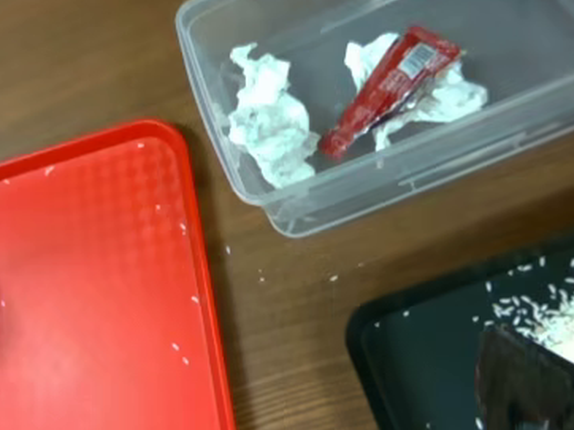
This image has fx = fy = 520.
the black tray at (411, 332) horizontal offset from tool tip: right 5 in
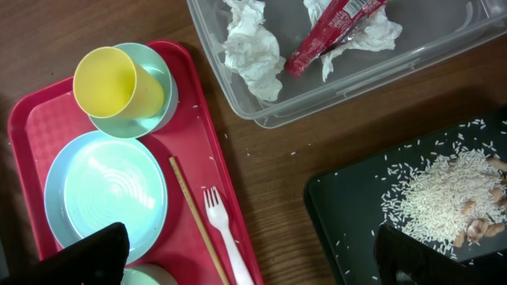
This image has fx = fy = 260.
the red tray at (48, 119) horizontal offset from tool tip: left 12 in
